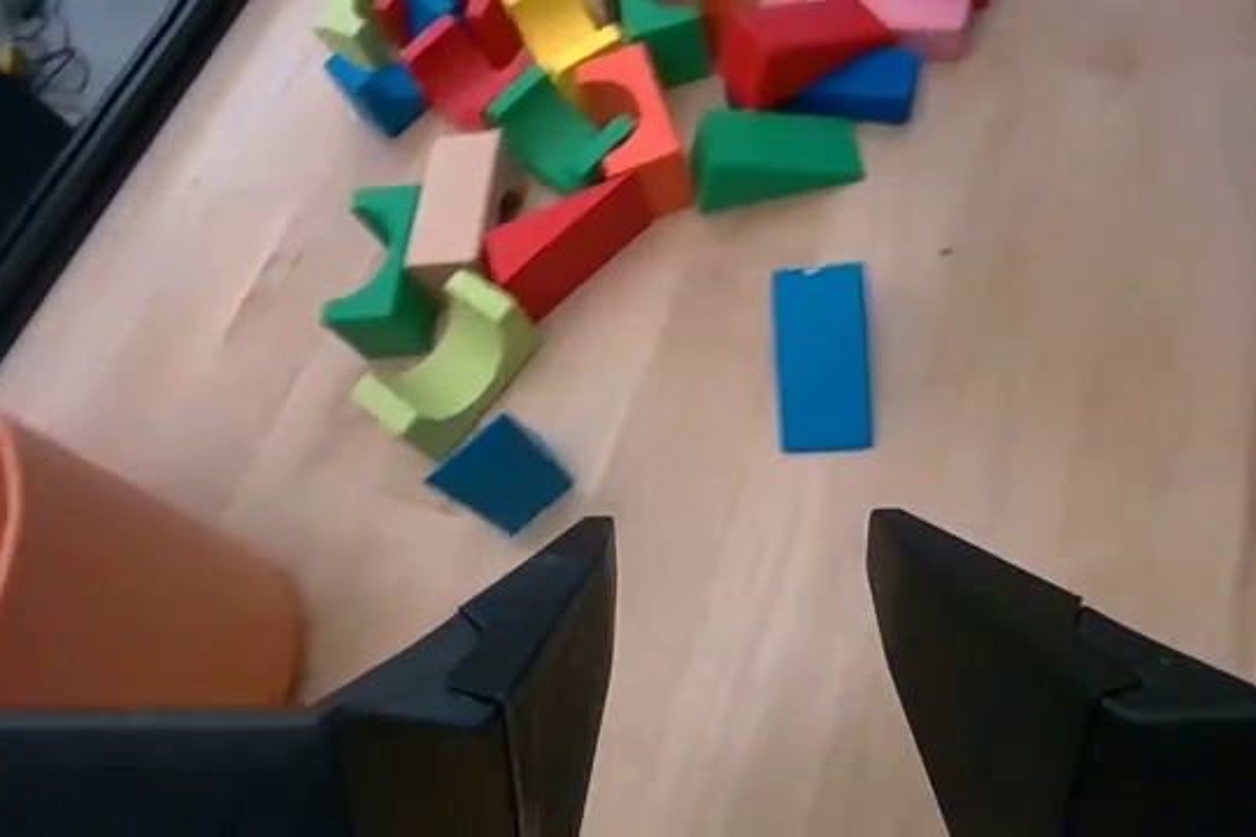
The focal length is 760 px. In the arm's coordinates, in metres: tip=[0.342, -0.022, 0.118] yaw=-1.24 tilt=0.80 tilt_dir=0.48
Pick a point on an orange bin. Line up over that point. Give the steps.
Orange bin: pixel (96, 605)
Spot straight below the gripper: (767, 671)
Gap right in the picture ≈ -0.151 m
Gap up in the picture ≈ 0.006 m
Picture right, in the arm's axes = (cos(yaw), sin(yaw)) = (cos(-1.24), sin(-1.24)) = (0.325, -0.946)
Picture up, in the arm's axes = (-sin(yaw), cos(yaw)) = (0.946, 0.325)
Move = gap right × picture right + gap up × picture up = -0.151 × (0.325, -0.946) + 0.006 × (0.946, 0.325) = (-0.043, 0.145) m
New position = tip + move = (0.342, -0.022) + (-0.043, 0.145) = (0.299, 0.123) m
Length of the move = √((-0.043)² + 0.145²) = 0.151 m
Lined up already (within 0.02 m)? 0.151 ≥ 0.02, so no
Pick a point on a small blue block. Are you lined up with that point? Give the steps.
Small blue block: pixel (501, 475)
Spot straight below the gripper: (767, 671)
Gap right in the picture ≈ -0.076 m
Gap up in the picture ≈ 0.055 m
Picture right, in the arm's axes = (cos(yaw), sin(yaw)) = (cos(-1.24), sin(-1.24)) = (0.325, -0.946)
Picture up, in the arm's axes = (-sin(yaw), cos(yaw)) = (0.946, 0.325)
Move = gap right × picture right + gap up × picture up = -0.076 × (0.325, -0.946) + 0.055 × (0.946, 0.325) = (0.027, 0.090) m
New position = tip + move = (0.342, -0.022) + (0.027, 0.090) = (0.369, 0.068) m
Length of the move = √(0.027² + 0.090²) = 0.094 m
Lined up (within 0.02 m)? 0.094 ≥ 0.02, so no
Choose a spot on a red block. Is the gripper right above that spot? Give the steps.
Red block: pixel (552, 245)
Spot straight below the gripper: (767, 671)
Gap right in the picture ≈ -0.066 m
Gap up in the picture ≈ 0.142 m
Picture right, in the arm's axes = (cos(yaw), sin(yaw)) = (cos(-1.24), sin(-1.24)) = (0.325, -0.946)
Picture up, in the arm's axes = (-sin(yaw), cos(yaw)) = (0.946, 0.325)
Move = gap right × picture right + gap up × picture up = -0.066 × (0.325, -0.946) + 0.142 × (0.946, 0.325) = (0.113, 0.109) m
New position = tip + move = (0.342, -0.022) + (0.113, 0.109) = (0.455, 0.087) m
Length of the move = √(0.113² + 0.109²) = 0.157 m
Lined up (within 0.02 m)? 0.157 ≥ 0.02, so no
